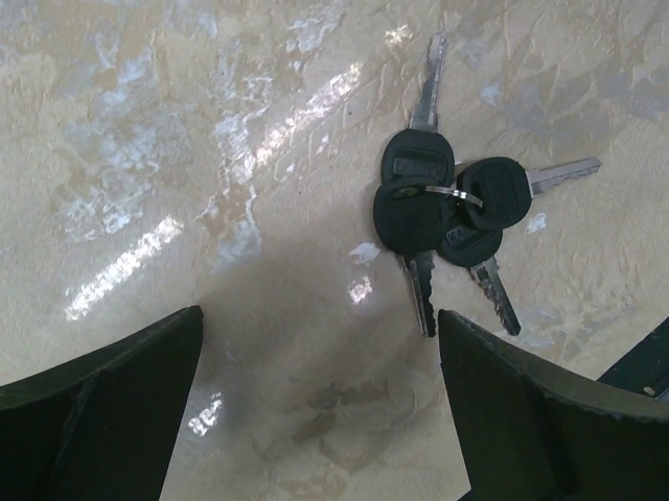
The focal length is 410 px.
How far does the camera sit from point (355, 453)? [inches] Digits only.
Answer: 6.5
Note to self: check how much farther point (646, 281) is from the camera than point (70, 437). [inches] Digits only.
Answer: 3.7
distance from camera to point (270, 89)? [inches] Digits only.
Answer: 5.8
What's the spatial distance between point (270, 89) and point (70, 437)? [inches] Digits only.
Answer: 4.7
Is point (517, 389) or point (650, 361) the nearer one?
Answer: point (517, 389)
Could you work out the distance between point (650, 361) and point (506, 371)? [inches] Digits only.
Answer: 5.1
